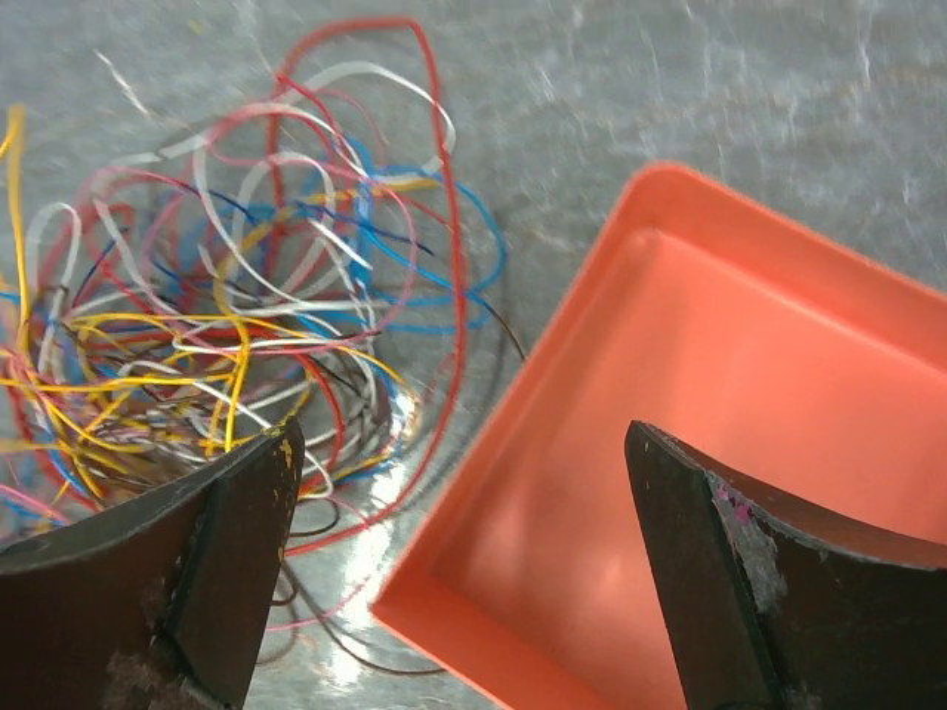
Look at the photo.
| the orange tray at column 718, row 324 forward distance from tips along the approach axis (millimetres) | 96 |
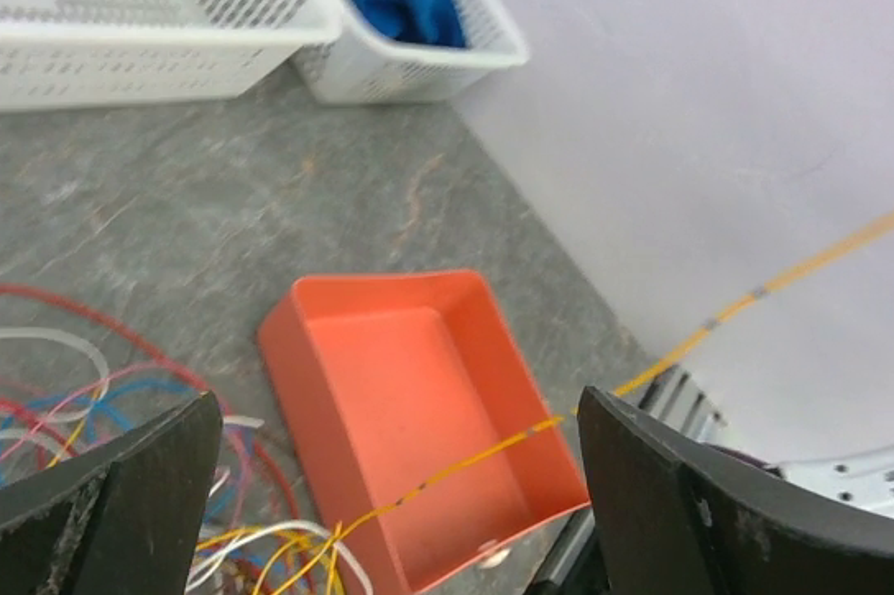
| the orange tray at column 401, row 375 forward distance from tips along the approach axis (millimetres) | 206 |
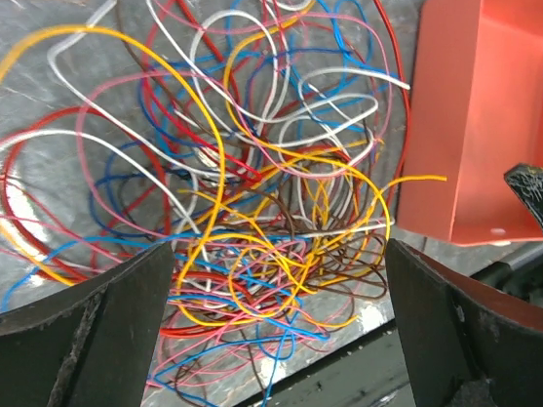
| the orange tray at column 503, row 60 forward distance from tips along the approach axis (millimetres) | 255 |
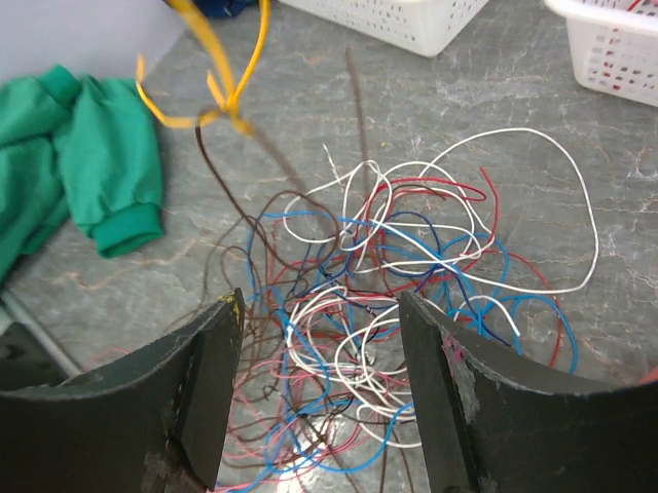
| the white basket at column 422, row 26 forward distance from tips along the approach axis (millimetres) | 325 |
